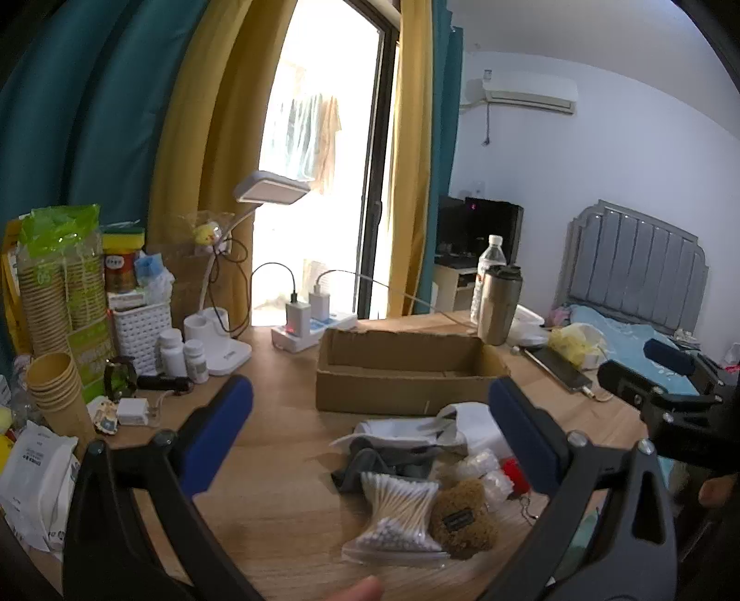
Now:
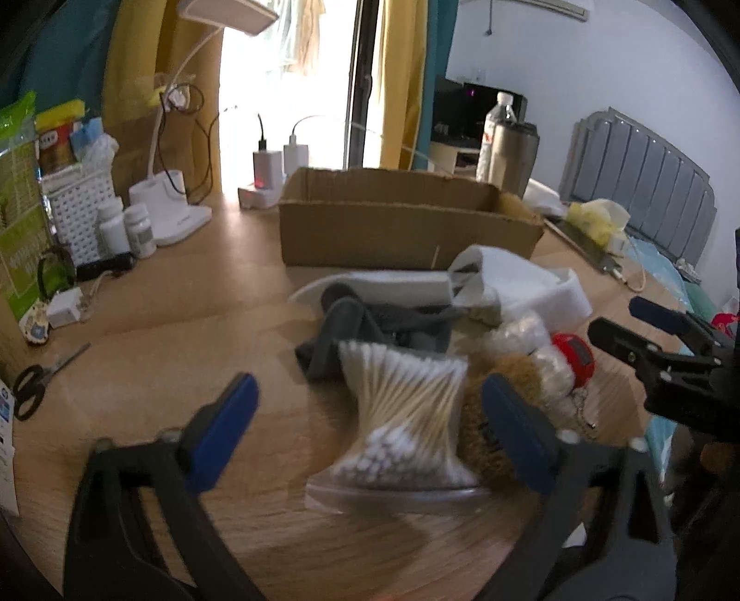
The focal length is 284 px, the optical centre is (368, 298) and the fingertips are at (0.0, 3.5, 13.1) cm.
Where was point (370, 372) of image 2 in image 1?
[379, 490]
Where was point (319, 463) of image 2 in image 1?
[348, 538]
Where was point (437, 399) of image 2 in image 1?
[417, 504]
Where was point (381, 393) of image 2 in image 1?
[385, 501]
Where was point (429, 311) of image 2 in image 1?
[418, 451]
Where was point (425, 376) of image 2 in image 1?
[411, 492]
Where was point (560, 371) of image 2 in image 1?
[499, 486]
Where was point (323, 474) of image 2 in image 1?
[352, 542]
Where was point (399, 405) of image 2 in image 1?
[396, 507]
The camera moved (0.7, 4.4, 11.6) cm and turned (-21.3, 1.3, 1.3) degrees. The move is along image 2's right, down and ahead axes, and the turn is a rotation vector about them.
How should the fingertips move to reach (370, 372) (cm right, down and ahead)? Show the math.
Match in image 1: (379, 490)
Lens distortion: too large to triangulate
Depth by eye ≈ 14.1 cm
Right of the camera = (x - centre x) · depth / focal length = (370 - 368) · 14.1 / 284 = 0.1 cm
Down from the camera = (y - centre y) · depth / focal length = (372 - 298) · 14.1 / 284 = 3.7 cm
Offset = (right, down, depth) - fingertips = (0.1, 3.7, 14.1) - (0.0, 3.5, 13.1) = (0.1, 0.2, 1.0) cm
Would the fingertips close on that exact spot? maybe
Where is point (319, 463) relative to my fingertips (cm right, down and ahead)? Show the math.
Match in image 1: (348, 538)
Lens distortion: too large to triangulate
Depth by eye ≈ 12.9 cm
Right of the camera ≈ -2.5 cm
Down from the camera ≈ 8.6 cm
Offset = (right, down, depth) - fingertips = (-2.5, 8.6, 12.9) - (0.0, 3.5, 13.1) = (-2.5, 5.1, -0.2) cm
Would the fingertips close on that exact spot? no
